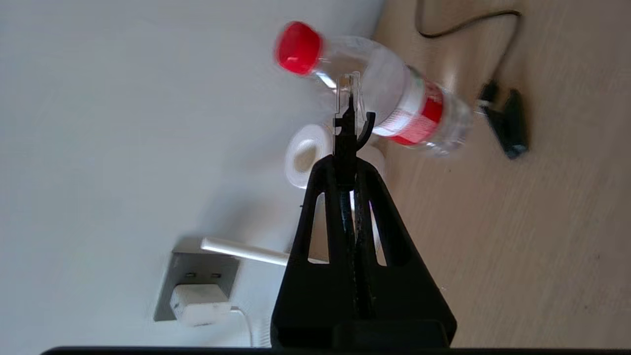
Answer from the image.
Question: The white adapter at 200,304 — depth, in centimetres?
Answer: Depth: 35.6 cm.

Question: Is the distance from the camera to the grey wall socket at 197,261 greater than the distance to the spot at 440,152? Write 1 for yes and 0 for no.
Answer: 1

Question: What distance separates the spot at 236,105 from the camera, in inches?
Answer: I'd estimate 15.0 in.

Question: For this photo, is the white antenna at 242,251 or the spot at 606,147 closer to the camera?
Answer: Should be the spot at 606,147.

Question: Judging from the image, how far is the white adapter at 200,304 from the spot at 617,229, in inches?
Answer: They're about 15.2 in apart.

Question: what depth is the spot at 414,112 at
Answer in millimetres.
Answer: Its depth is about 261 mm.

